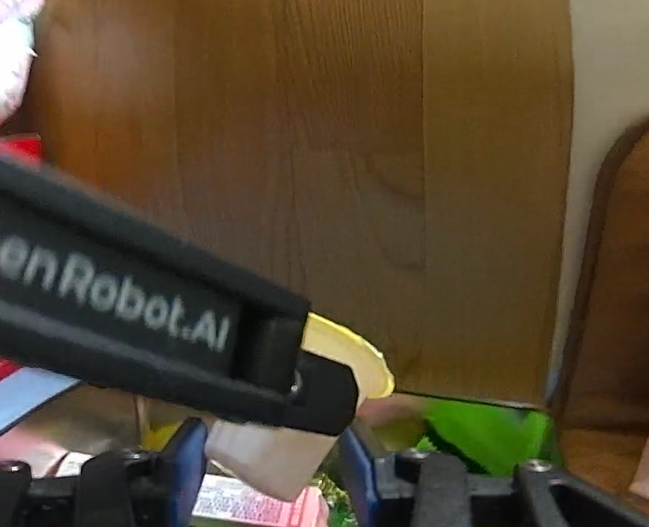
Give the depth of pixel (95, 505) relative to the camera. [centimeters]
Close to 7.1 cm.
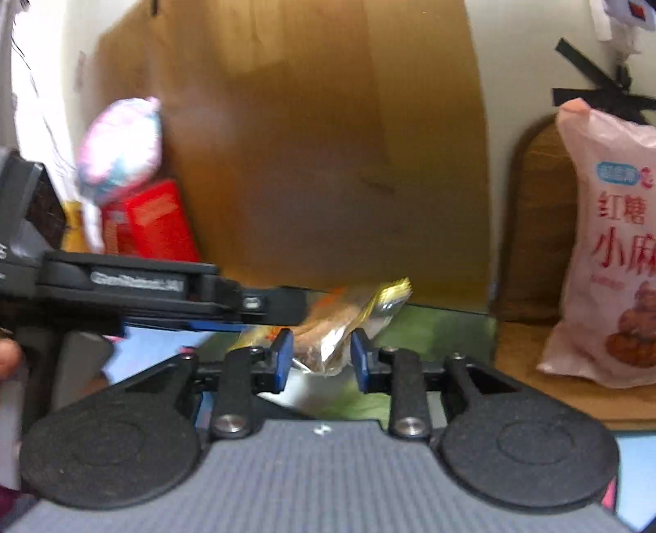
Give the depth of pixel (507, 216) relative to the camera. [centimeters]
Close to 25.7 cm.
